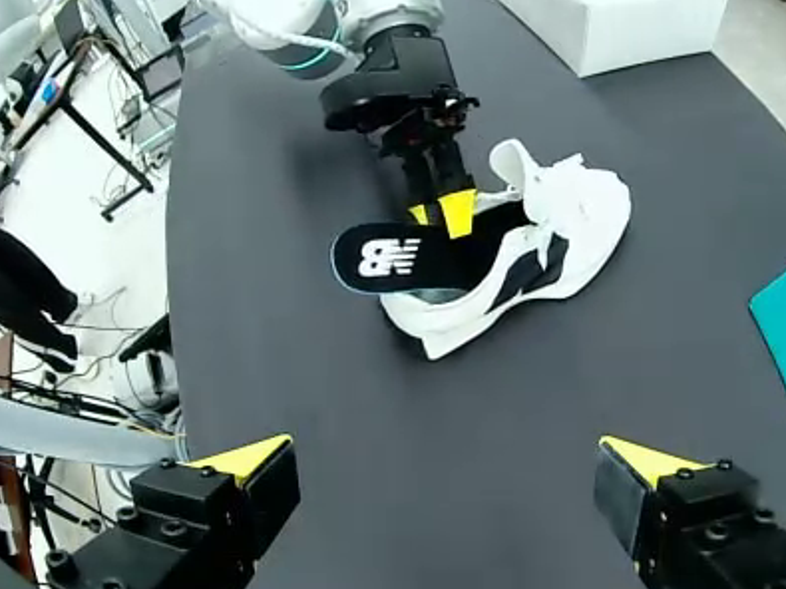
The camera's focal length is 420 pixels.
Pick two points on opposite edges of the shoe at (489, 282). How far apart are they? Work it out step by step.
Physical size ~ 24.9 cm
Edges: (431, 359), (582, 164)
Size in the image = sqrt((582 - 431)**2 + (359 - 164)**2) = 247 px
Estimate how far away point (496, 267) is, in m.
0.353
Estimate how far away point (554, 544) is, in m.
0.345
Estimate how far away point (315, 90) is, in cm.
60.9
